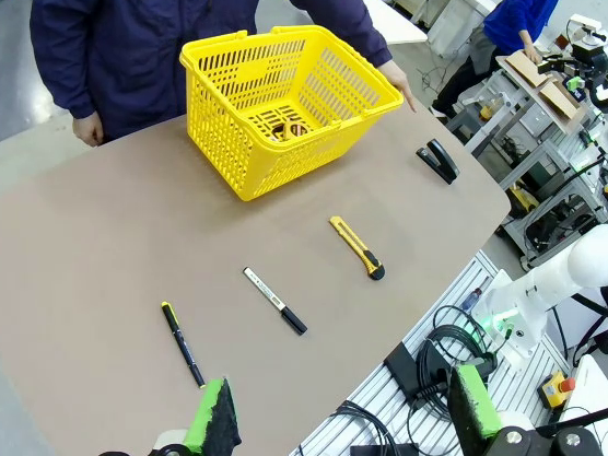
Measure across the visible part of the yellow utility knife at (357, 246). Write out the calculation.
Actual span: about 14.3 cm
Endpoints: (335, 216), (381, 277)
Apparent span = sqrt((381 - 335)^2 + (277 - 216)^2) = 76 px
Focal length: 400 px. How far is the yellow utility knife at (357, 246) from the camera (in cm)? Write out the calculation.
Depth = focal length * actual span / apparent span = 400 * 14.3 / 76 = 75.3 cm
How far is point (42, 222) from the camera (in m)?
0.52
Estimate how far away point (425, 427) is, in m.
0.78
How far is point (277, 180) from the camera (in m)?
0.68
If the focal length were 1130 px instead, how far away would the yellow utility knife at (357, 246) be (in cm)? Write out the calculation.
Depth = focal length * actual span / apparent span = 1130 * 14.3 / 76 = 212.6 cm
